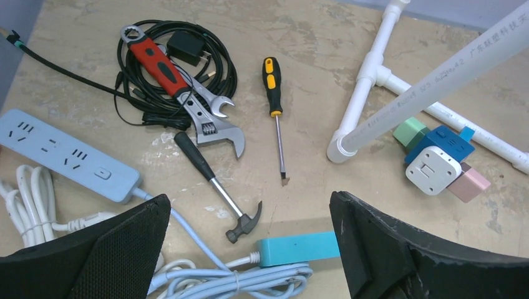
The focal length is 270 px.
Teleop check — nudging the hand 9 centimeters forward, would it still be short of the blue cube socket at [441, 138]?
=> yes
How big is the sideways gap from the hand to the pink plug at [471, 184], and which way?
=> right 29.1 centimeters
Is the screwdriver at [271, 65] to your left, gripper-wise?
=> no
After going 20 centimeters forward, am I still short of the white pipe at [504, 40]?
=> no
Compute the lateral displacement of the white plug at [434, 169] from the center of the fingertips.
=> right 24.6 centimeters
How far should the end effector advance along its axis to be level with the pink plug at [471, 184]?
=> 13.1 centimeters
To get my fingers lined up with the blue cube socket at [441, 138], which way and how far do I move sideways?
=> right 26.5 centimeters
